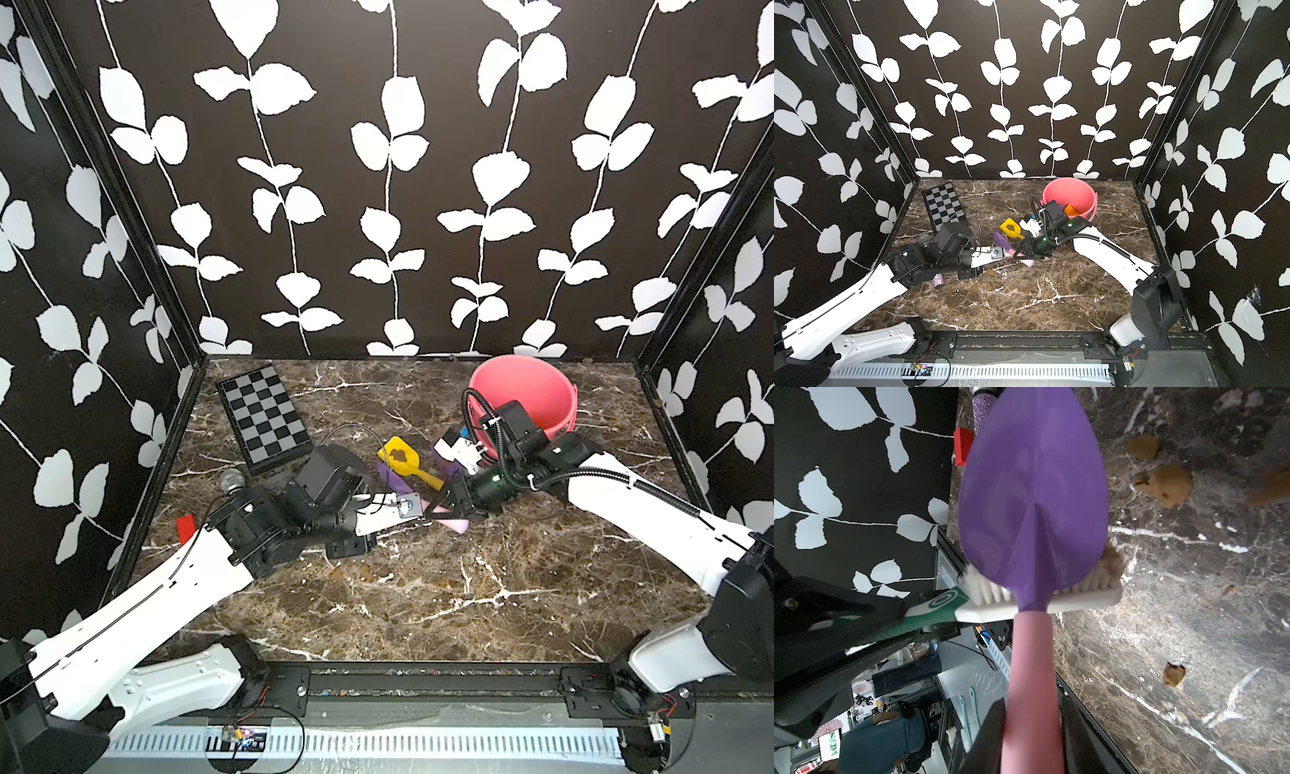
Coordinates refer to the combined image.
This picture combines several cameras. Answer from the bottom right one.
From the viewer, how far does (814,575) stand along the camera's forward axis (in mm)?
530

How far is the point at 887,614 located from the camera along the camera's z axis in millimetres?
122

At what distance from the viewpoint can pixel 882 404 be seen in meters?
0.450

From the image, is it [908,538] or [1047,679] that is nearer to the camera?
[1047,679]

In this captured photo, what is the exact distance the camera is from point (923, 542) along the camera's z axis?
0.644 metres

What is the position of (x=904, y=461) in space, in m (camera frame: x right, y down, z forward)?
(-0.303, -0.264, 0.518)

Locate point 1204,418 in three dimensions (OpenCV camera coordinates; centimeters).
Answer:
(13.8, -12.0, 17.7)

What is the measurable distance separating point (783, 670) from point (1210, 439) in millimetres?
308

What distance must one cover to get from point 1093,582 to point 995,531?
5.2cm

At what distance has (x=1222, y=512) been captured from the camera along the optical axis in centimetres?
17.5

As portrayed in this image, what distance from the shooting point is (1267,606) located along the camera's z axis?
0.531 feet

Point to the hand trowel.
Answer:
(1034, 497)

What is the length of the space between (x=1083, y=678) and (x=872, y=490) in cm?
59.2

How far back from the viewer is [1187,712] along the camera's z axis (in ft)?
0.683

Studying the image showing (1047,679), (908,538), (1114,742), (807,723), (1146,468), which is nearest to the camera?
(1047,679)

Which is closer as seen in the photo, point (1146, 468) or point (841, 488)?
point (1146, 468)

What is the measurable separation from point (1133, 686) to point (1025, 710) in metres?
0.219

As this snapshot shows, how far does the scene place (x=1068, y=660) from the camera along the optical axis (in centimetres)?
31.7
